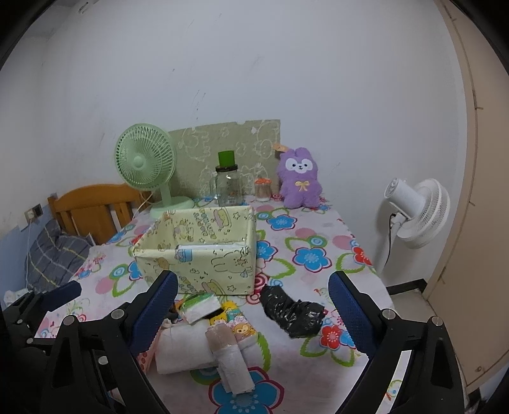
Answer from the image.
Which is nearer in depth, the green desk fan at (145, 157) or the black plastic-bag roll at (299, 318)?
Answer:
The black plastic-bag roll
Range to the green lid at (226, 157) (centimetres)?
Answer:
Around 57.7 centimetres
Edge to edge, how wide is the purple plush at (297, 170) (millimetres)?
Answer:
Around 121 millimetres
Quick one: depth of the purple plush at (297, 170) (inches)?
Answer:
Around 23.8 inches
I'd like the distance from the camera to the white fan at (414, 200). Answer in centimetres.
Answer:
Around 52.6 centimetres
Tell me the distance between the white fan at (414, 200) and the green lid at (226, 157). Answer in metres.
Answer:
Around 0.673 metres
